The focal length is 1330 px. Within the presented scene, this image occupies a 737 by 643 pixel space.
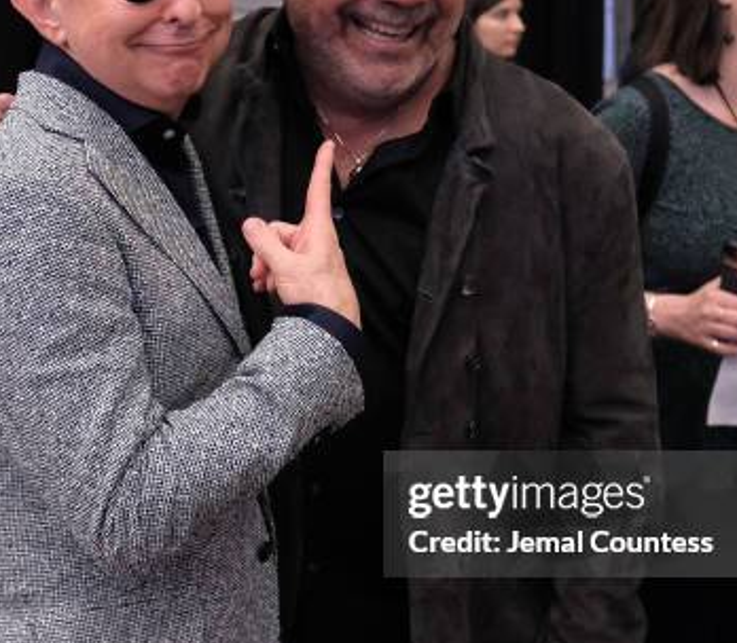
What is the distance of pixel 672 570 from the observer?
82.3 inches

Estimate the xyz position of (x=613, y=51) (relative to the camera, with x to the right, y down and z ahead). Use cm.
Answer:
(84, -93, 466)

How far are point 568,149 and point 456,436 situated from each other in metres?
0.34

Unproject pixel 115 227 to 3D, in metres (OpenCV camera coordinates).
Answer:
(-0.20, -0.08, 1.06)

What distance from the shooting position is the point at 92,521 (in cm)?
99

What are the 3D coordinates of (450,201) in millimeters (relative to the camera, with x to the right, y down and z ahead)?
(87, -129, 1440)

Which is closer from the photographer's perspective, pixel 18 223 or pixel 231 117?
pixel 18 223

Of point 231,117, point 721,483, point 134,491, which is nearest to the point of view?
point 134,491

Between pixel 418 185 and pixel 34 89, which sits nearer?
pixel 34 89

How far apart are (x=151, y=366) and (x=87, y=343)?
0.09 metres

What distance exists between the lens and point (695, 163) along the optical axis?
1.99m

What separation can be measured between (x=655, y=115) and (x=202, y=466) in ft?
3.98

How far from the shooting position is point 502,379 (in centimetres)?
146

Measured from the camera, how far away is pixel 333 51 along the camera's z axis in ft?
4.86

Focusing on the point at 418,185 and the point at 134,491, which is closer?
the point at 134,491

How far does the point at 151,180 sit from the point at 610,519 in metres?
0.70

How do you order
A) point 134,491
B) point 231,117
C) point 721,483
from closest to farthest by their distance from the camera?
point 134,491 < point 231,117 < point 721,483

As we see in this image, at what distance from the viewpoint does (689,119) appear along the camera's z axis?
2007mm

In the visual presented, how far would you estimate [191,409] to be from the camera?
1.03m

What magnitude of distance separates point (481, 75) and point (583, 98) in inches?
117

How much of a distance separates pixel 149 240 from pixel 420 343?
41 cm

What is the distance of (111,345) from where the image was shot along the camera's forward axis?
1002 mm

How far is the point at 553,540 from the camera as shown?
1558 mm
